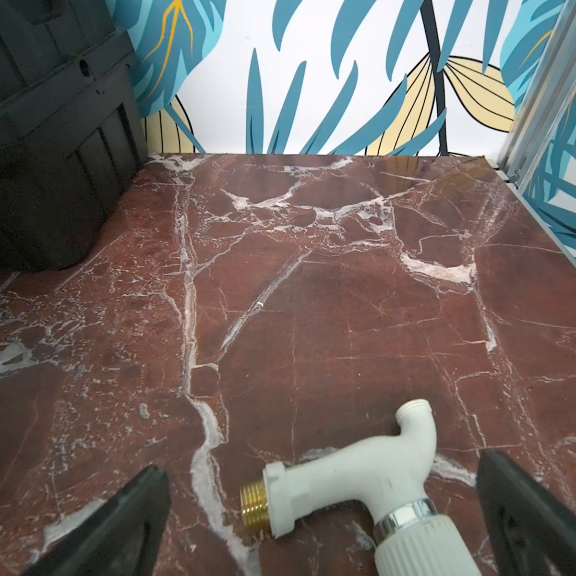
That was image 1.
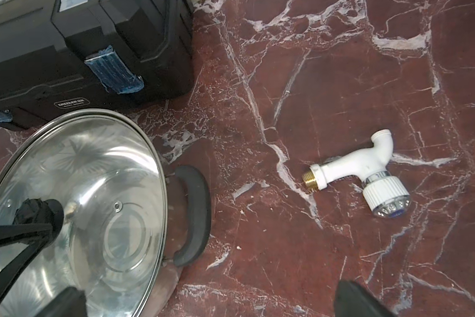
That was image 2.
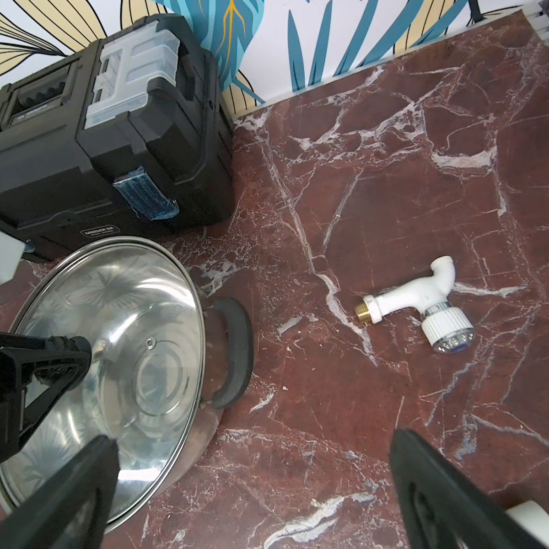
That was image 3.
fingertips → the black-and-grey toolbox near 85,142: 34.8 centimetres
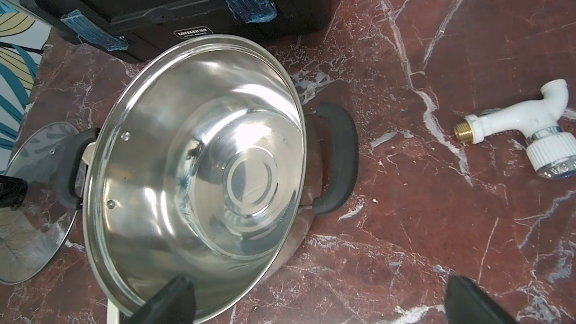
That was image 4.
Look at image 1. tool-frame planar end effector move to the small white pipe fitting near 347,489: 1.1 centimetres to the right, 6.1 centimetres down
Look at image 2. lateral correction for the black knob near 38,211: Left
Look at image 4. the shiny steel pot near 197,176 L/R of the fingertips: Left
